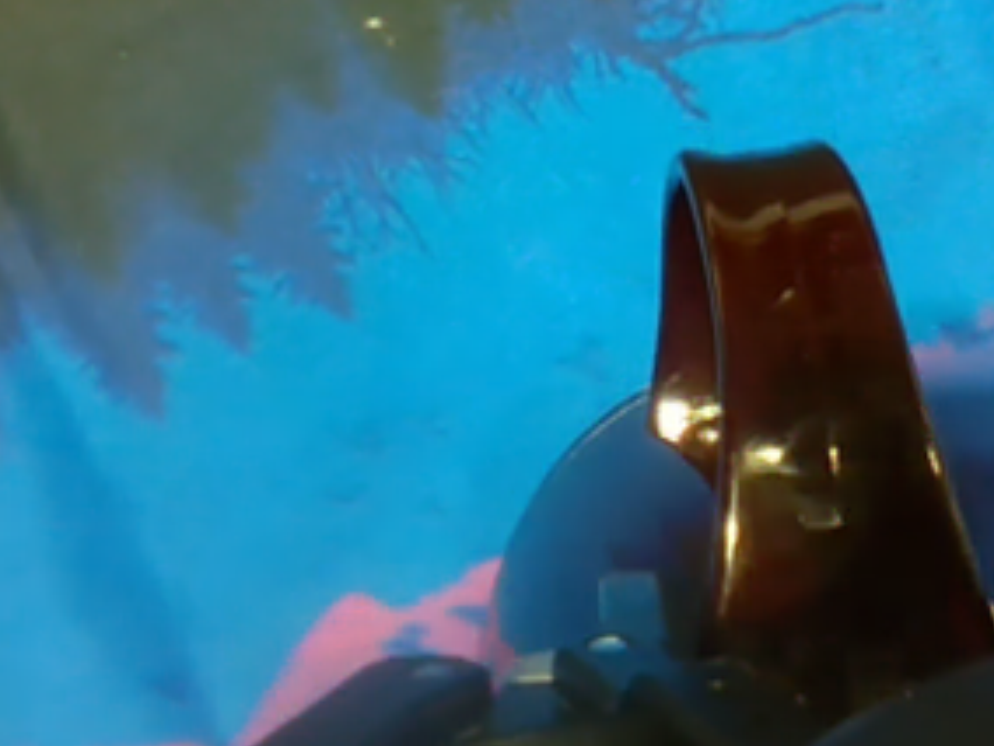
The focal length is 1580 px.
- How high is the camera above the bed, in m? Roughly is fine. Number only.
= 0.36
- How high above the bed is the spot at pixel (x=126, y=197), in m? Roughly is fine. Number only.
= 0.00
